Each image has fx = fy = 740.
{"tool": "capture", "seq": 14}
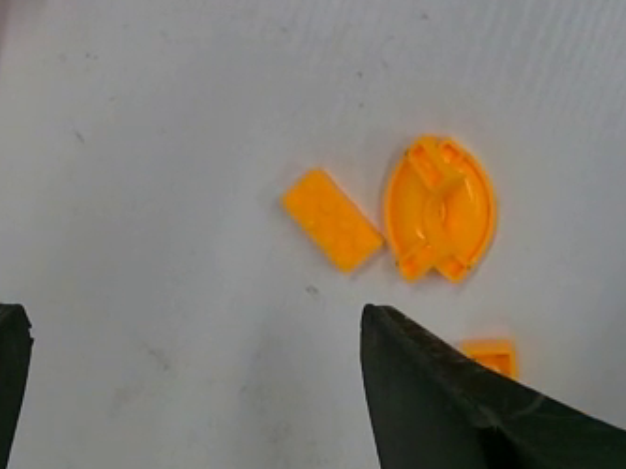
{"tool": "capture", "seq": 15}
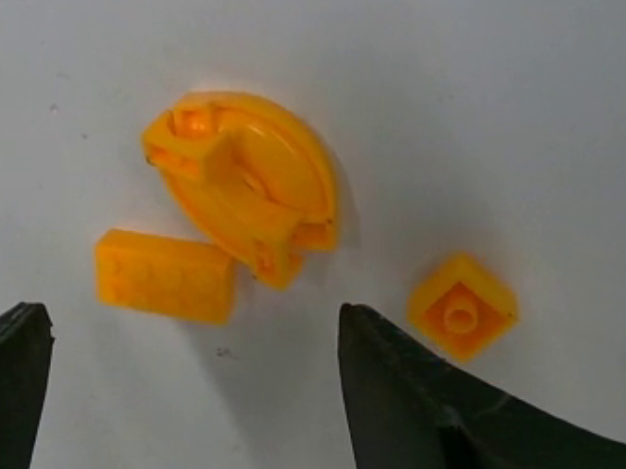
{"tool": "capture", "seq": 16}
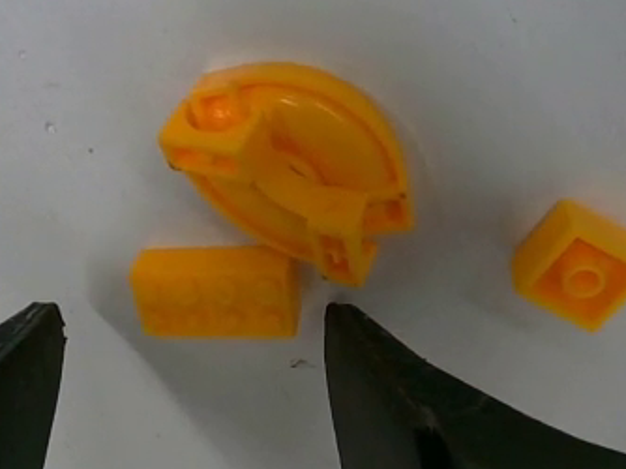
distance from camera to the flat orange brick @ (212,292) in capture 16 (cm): 14
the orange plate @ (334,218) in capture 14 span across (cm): 2
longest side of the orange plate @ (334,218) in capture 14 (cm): 3
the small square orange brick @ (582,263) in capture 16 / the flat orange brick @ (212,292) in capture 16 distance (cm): 7
